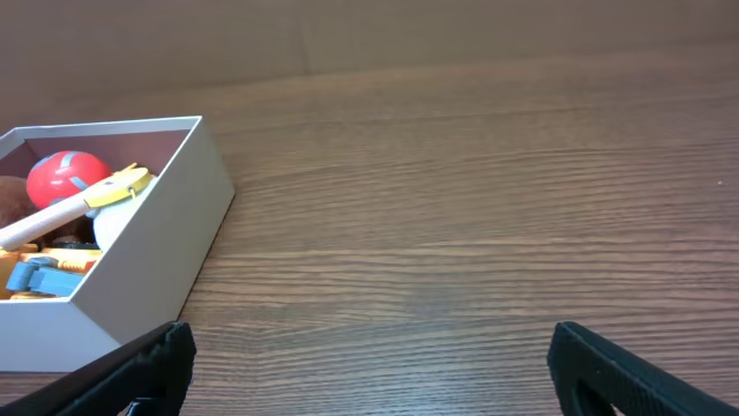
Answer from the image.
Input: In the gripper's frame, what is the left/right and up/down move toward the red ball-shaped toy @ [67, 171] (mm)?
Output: Left 239 millimetres, then down 26 millimetres
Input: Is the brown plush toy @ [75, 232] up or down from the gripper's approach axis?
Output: Down
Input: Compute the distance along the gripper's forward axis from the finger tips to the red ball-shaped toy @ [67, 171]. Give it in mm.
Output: 206 millimetres
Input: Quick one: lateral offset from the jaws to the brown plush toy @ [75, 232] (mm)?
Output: Left 228 millimetres
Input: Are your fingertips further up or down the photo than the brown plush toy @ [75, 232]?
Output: Down
